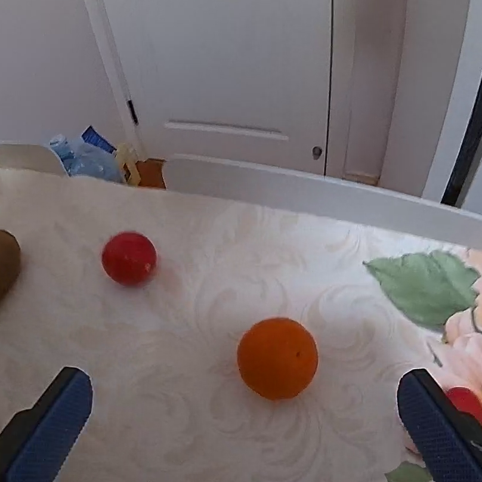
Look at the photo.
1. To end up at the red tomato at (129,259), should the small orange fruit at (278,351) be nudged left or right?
left
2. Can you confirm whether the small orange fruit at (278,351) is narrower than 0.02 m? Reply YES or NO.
NO.
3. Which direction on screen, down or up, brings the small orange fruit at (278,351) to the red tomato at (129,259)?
up
